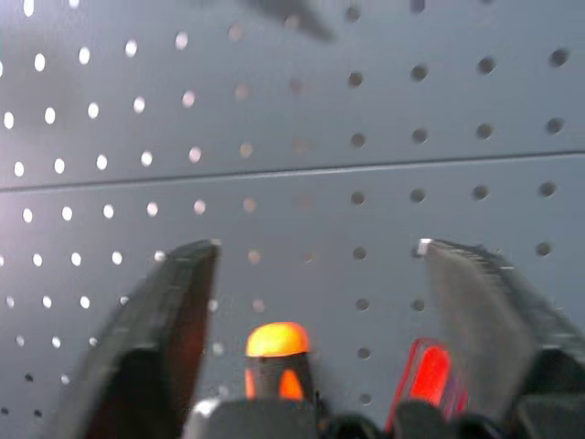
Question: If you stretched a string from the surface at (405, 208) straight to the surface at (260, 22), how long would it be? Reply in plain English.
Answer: Measured in 3D, the distance from the surface at (405, 208) to the surface at (260, 22) is 99 millimetres.

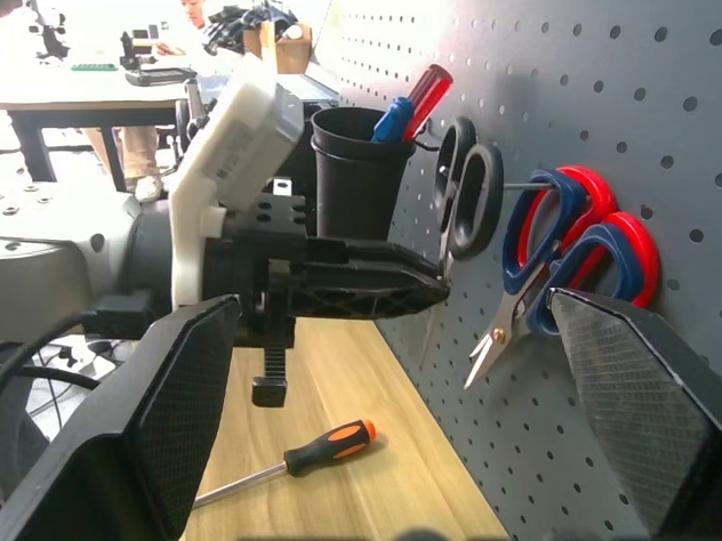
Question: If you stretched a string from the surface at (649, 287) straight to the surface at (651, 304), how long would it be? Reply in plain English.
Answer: Measured in 3D, the distance from the surface at (649, 287) to the surface at (651, 304) is 14 millimetres.

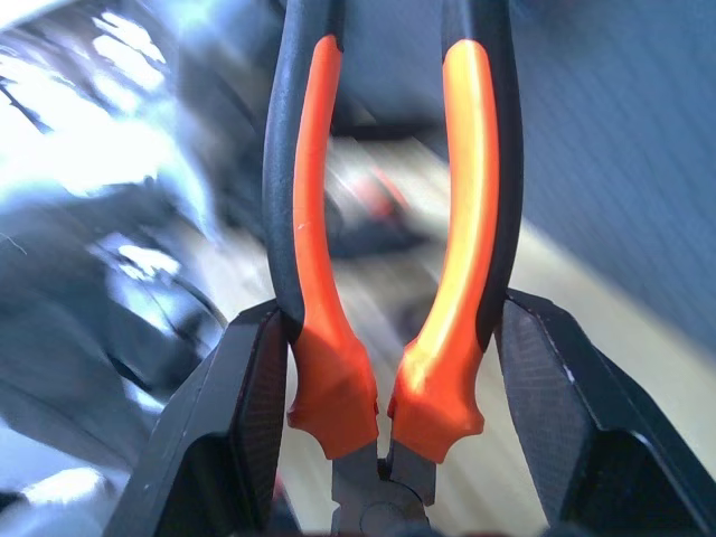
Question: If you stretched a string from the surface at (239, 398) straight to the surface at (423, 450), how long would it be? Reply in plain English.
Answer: Measured in 3D, the distance from the surface at (239, 398) to the surface at (423, 450) is 43 millimetres.

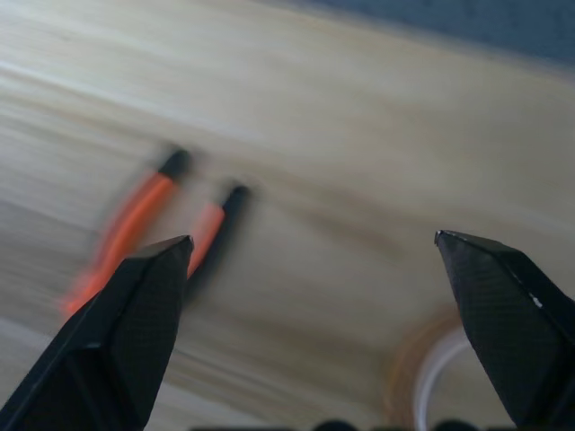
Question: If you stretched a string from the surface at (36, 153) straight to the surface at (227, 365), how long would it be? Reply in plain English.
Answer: Measured in 3D, the distance from the surface at (36, 153) to the surface at (227, 365) is 162 millimetres.

